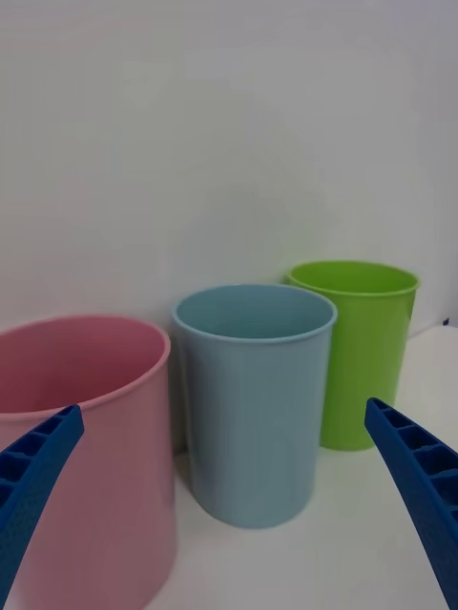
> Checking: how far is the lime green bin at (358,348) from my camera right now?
The depth is 44.3 centimetres.
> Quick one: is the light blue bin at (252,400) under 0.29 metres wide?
yep
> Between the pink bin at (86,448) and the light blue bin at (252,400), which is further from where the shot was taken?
It would be the light blue bin.
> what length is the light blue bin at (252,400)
About 26.8 centimetres, I think.
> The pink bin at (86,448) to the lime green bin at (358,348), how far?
roughly 32.0 centimetres
